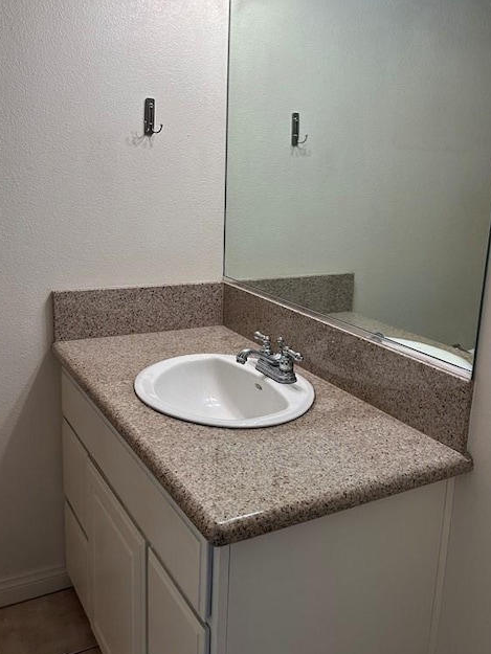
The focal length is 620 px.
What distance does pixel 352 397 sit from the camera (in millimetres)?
1526

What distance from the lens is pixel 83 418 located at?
1734 millimetres

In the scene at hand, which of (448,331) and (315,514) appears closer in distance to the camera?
(315,514)

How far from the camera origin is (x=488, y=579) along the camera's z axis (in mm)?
1239

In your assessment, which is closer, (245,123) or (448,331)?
(448,331)

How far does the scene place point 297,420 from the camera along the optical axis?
4.52 ft

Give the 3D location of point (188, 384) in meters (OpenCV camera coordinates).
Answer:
(-0.15, 0.16, 1.72)

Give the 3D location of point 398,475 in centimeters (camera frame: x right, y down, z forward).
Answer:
(29, 28, 115)

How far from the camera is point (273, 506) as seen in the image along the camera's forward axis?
102cm

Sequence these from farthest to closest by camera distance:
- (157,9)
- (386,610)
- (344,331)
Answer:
(157,9) > (344,331) > (386,610)

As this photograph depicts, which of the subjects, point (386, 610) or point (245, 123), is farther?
point (245, 123)

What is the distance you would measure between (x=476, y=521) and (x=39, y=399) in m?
1.33

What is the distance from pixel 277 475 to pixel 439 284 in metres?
0.58

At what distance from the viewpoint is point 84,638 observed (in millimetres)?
1935

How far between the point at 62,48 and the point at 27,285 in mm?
686

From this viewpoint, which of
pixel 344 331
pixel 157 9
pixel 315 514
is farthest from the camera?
pixel 157 9

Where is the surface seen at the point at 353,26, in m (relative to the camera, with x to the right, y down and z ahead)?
(0.29, -0.80, 1.59)

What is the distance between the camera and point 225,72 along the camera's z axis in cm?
199

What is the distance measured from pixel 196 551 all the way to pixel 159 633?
13.1 inches

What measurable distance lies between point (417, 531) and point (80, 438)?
0.98m

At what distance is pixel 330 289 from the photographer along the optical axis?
171 cm

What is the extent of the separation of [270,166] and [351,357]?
727 millimetres

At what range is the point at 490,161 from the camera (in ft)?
3.81
